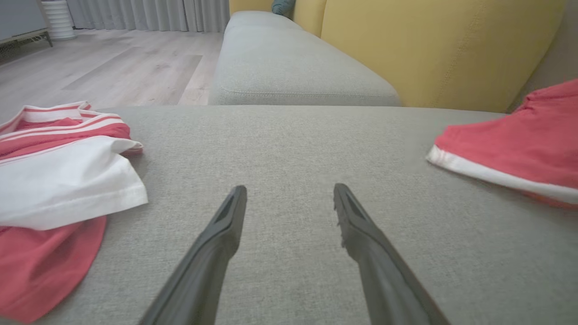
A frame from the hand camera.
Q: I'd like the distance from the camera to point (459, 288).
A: About 6.4 in
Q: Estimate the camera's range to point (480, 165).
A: About 9.7 in
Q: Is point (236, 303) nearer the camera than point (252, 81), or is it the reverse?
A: Point (236, 303)
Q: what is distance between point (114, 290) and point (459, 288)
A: About 9.8 in
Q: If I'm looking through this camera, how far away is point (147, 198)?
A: About 7.5 in
